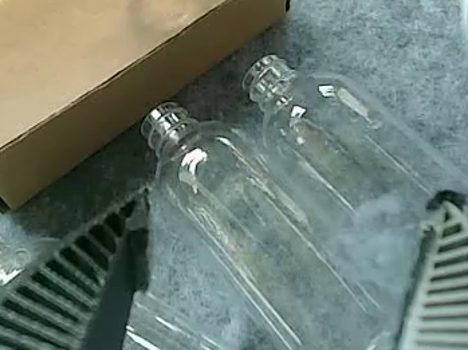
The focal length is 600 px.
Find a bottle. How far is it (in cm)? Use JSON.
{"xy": [329, 327], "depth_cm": 20.4}
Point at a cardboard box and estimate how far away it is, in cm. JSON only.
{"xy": [27, 59], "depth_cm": 27.7}
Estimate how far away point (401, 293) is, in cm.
20.6
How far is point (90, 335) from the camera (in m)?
0.097
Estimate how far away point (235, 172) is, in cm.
23.6
